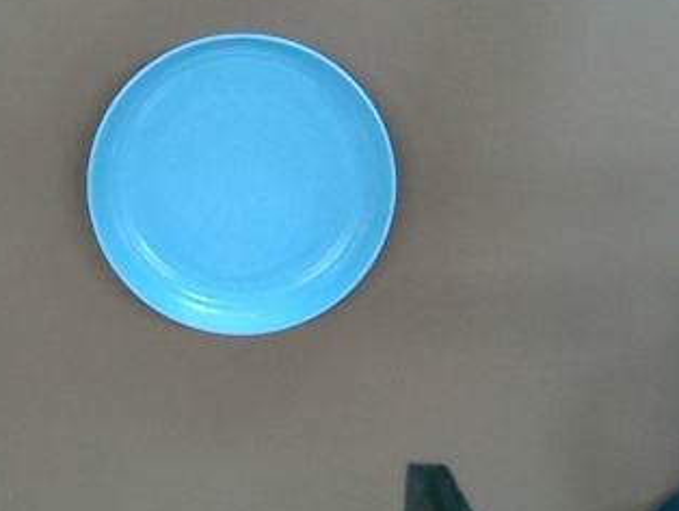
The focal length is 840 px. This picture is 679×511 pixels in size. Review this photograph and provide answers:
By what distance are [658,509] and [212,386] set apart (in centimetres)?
33.8

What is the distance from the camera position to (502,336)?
1.994ft

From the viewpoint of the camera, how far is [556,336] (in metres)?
0.613

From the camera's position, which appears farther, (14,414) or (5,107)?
(14,414)

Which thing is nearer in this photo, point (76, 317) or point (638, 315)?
point (76, 317)

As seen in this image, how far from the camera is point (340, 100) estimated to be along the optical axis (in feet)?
1.755

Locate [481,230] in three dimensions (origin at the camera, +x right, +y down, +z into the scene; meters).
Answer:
(0.093, -0.018, 0.583)

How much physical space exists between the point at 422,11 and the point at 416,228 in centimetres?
14.3

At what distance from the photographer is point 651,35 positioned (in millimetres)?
559

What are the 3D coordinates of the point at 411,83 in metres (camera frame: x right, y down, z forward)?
(0.046, -0.112, 0.549)

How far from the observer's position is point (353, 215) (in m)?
0.558

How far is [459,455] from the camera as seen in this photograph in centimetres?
63.1

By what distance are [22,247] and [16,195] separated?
3.6 centimetres

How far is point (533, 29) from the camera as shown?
0.548 metres

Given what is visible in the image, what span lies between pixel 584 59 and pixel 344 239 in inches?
7.63

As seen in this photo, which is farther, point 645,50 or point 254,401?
point 254,401

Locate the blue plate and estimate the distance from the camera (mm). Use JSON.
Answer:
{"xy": [238, 182], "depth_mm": 547}

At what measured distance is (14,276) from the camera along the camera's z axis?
1.814 ft
